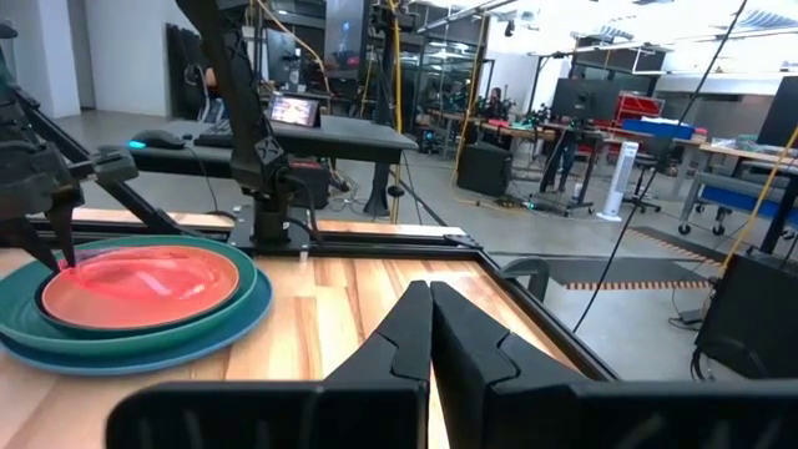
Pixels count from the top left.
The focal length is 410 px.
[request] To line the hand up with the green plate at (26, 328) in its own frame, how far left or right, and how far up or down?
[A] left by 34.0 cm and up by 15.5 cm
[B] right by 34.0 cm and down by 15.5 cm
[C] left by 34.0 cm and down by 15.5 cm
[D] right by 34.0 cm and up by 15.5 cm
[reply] [C] left by 34.0 cm and down by 15.5 cm
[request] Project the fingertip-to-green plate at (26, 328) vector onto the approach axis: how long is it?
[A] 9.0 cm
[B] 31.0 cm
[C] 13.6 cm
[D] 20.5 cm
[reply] [D] 20.5 cm
